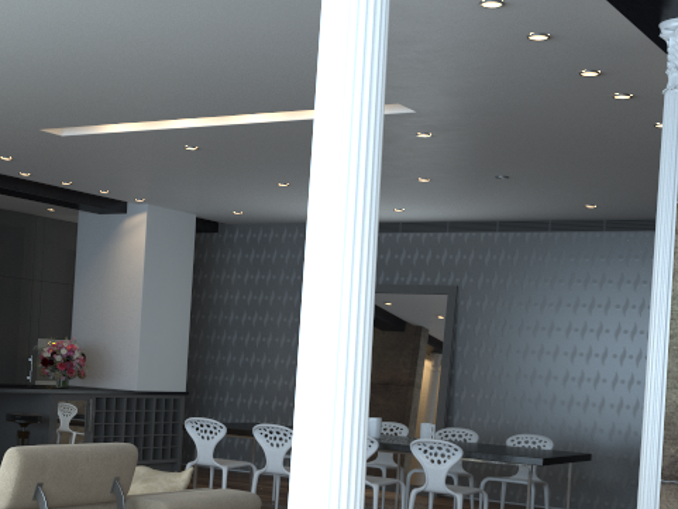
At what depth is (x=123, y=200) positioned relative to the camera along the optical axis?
45.2 feet

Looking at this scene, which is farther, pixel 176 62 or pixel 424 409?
pixel 424 409

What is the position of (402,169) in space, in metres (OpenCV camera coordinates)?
(0.52, -0.69, 10.55)

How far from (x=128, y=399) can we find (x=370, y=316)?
11.1 meters

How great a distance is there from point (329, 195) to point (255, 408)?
40.1 feet

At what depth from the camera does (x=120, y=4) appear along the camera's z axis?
5983 millimetres

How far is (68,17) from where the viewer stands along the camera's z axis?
624 centimetres

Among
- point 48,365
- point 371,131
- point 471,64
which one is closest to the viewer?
point 371,131

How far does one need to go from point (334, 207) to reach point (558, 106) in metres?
5.23

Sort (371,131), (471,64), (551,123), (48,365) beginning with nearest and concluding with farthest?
(371,131) → (471,64) → (551,123) → (48,365)

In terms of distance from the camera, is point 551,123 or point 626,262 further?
point 626,262

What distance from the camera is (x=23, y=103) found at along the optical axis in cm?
844

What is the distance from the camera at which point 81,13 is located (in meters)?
6.15

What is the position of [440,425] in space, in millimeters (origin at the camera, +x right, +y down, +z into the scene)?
(1090, 1843, 13559)

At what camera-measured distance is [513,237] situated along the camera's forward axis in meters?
13.6

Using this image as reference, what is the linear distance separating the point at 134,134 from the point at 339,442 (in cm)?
693

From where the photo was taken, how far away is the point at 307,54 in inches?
268

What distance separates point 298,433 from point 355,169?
24.2 inches

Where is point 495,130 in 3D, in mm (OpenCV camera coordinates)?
(1045, -829, 8695)

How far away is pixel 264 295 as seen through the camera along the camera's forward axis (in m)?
15.0

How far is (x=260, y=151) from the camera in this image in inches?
392

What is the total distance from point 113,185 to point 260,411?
3.82 meters

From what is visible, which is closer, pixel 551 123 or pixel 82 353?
pixel 551 123
